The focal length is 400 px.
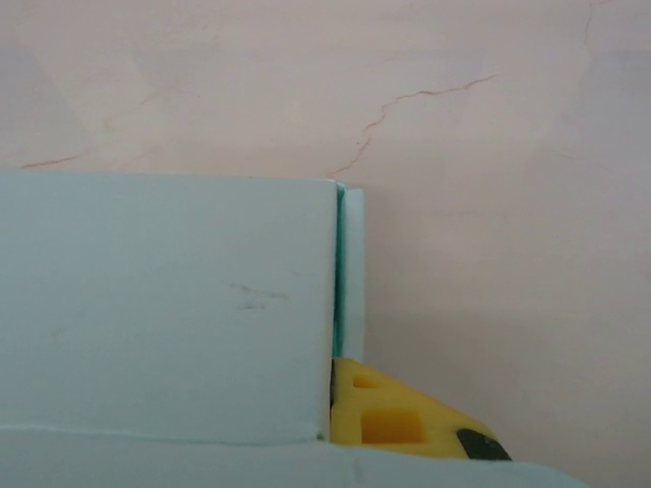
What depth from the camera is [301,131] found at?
207 mm

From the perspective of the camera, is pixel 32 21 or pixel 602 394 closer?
pixel 602 394

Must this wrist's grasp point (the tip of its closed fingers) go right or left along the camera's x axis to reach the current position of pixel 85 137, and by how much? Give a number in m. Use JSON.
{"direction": "left", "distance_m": 0.126}

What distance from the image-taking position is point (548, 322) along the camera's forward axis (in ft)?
0.490

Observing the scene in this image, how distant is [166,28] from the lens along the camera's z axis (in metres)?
0.262

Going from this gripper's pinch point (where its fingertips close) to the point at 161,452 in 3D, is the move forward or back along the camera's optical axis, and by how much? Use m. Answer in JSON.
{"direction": "back", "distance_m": 0.036}

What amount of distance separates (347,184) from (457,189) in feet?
0.167

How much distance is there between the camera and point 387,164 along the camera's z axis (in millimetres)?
194

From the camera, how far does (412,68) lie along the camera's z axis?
0.767 ft

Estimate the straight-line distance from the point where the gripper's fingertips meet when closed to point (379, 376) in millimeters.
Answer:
15

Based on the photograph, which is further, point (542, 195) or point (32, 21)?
point (32, 21)

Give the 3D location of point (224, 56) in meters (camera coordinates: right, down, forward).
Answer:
(-0.061, -0.115, 0.244)

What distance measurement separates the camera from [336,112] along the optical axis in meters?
0.214

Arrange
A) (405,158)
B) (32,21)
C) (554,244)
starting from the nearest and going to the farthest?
1. (554,244)
2. (405,158)
3. (32,21)

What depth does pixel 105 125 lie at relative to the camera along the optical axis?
0.213 meters

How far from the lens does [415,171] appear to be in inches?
7.52

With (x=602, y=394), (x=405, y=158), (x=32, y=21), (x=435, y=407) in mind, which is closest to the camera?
(x=435, y=407)

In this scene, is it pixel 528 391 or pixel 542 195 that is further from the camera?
pixel 542 195

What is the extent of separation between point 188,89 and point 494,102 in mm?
171

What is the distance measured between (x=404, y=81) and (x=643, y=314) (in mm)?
161

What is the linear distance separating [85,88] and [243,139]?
10.7 cm

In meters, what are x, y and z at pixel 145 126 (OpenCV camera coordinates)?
(-0.095, -0.063, 0.212)

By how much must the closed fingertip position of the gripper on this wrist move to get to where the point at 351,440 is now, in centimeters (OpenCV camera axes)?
(0.3, -0.3, -3.3)

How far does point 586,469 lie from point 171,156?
0.209 metres

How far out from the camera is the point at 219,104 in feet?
0.723

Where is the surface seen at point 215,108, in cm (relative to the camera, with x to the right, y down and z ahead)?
(-5.9, -7.4, 21.8)
